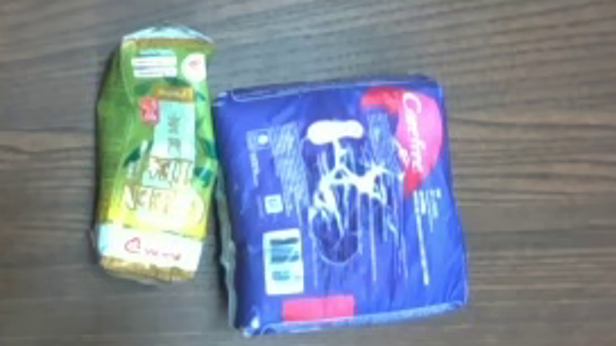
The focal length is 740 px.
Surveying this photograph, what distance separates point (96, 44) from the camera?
420 mm

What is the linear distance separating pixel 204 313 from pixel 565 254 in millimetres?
223

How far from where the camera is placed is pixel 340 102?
0.40 metres

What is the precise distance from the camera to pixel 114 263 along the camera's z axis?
383 millimetres

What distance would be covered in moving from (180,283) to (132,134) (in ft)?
0.31

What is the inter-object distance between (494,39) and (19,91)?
0.951 feet

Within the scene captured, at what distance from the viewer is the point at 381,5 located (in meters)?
0.46

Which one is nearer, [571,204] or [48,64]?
[48,64]

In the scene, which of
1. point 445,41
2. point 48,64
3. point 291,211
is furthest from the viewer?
point 445,41

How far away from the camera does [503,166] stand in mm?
479

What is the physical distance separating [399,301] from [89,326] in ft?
0.57

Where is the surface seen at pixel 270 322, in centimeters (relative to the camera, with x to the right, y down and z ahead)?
(-2.1, 7.7, 38.4)

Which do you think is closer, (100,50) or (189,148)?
(189,148)

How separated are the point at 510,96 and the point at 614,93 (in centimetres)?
6.7

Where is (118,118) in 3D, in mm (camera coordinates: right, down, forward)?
(-104, -30, 394)

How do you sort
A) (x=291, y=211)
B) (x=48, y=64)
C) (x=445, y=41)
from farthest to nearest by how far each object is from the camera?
(x=445, y=41)
(x=48, y=64)
(x=291, y=211)

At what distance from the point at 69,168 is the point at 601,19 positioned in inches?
13.38

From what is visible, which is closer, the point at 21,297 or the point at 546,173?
the point at 21,297

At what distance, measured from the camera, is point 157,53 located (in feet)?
1.26

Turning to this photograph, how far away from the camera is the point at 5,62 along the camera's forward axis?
0.41m

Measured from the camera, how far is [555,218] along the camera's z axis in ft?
1.59

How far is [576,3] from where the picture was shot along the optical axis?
0.49 metres

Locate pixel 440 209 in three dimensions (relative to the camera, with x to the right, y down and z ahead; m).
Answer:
(0.066, 0.019, 0.403)
